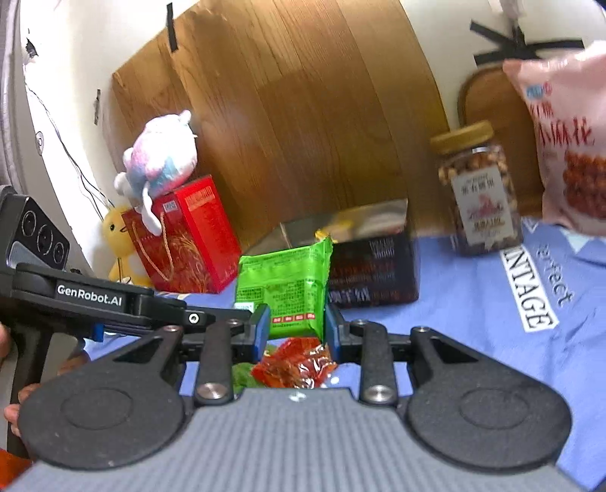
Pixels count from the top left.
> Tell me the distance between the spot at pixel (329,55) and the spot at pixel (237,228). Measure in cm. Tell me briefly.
About 36.6 cm, straight-line.
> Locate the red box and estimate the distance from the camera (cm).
(186,238), 45.1 cm
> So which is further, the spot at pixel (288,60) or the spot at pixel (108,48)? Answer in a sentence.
The spot at pixel (108,48) lies farther out.
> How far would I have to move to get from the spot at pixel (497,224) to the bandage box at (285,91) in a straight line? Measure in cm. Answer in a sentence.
I don't see the bandage box anywhere in the frame.
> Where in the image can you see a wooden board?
(303,133)
